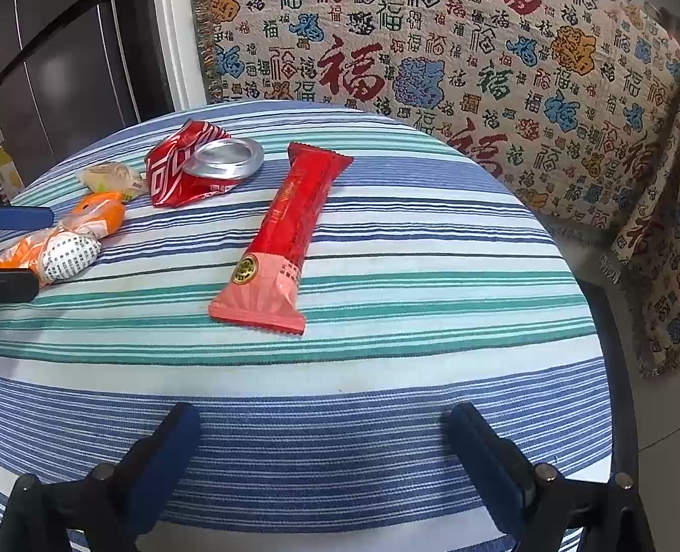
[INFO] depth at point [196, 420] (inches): 4
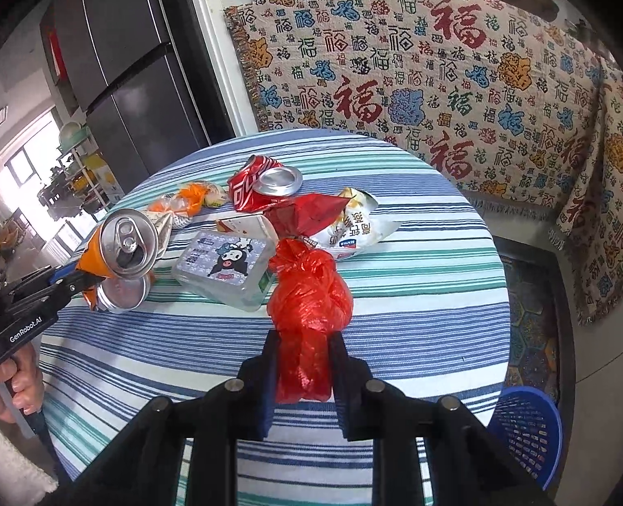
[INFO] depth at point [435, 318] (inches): 7
